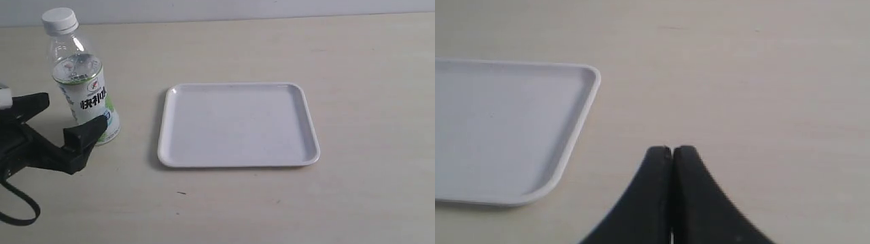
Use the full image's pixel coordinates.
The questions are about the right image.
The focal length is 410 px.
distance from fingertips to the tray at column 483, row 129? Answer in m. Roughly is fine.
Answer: 0.33
